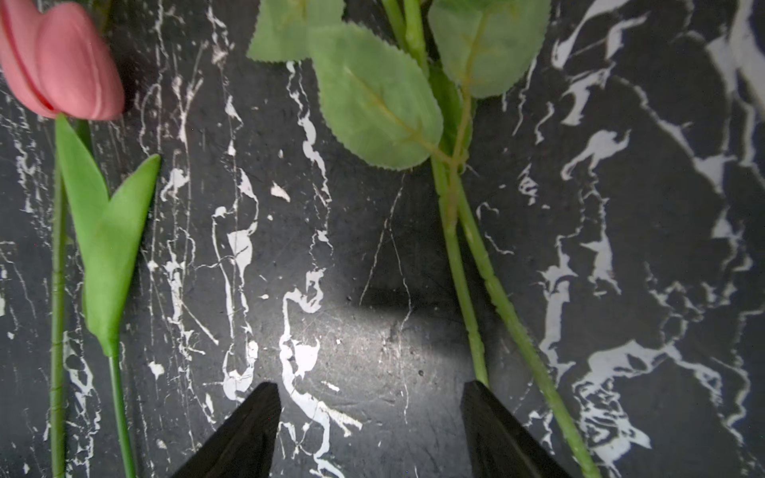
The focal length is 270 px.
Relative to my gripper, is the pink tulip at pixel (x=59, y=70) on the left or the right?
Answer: Left, I think.
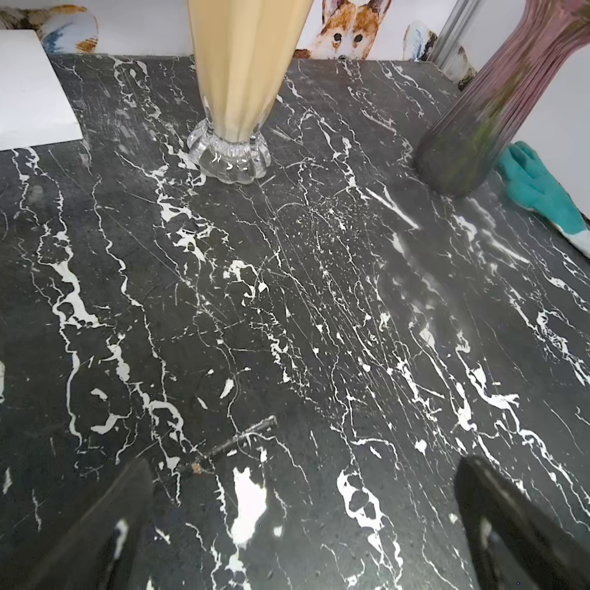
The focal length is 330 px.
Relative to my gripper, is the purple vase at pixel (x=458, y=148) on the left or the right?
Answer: Right, I think.
